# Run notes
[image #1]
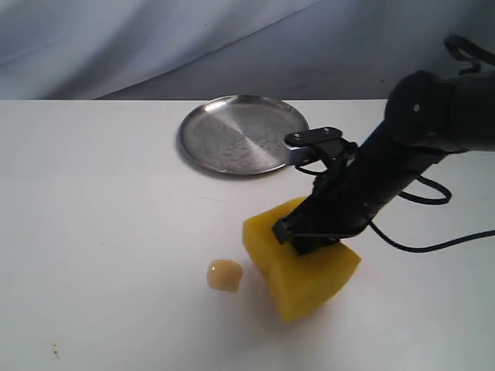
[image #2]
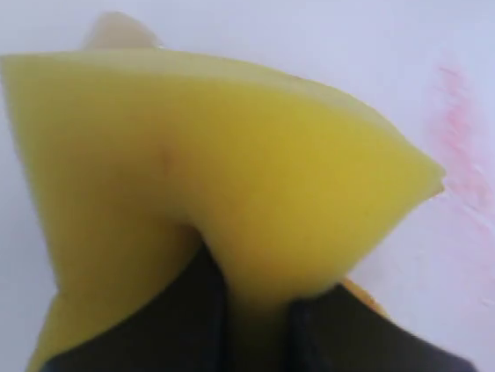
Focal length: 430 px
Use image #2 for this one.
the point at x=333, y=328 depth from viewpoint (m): 0.08
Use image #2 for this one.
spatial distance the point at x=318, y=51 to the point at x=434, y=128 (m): 0.06
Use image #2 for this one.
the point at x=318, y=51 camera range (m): 0.18
